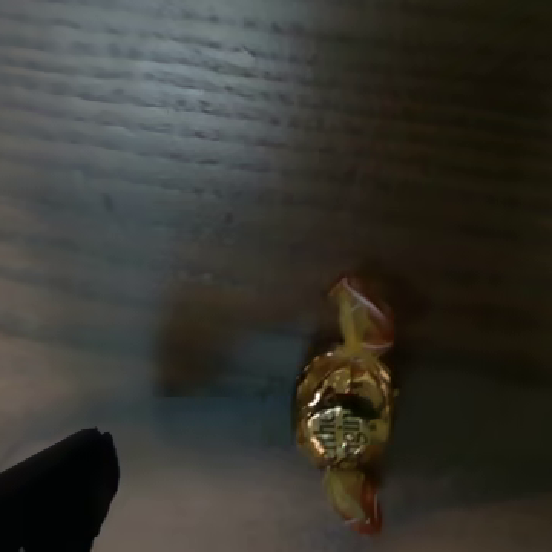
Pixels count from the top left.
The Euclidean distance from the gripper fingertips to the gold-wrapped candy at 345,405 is 0.8 centimetres.
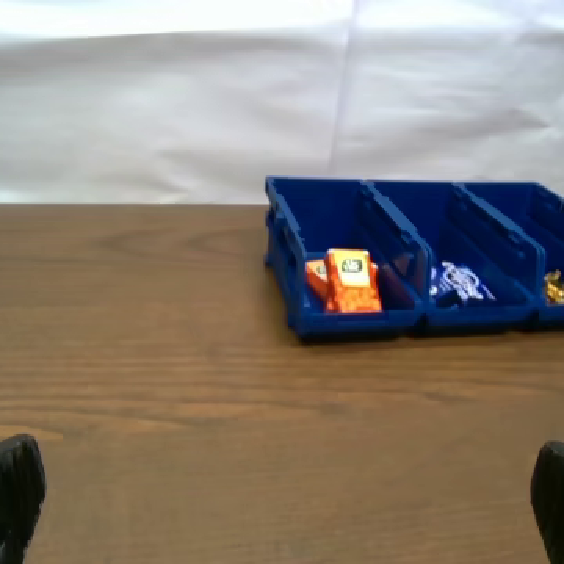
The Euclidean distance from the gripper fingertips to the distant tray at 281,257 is 35.0 centimetres.
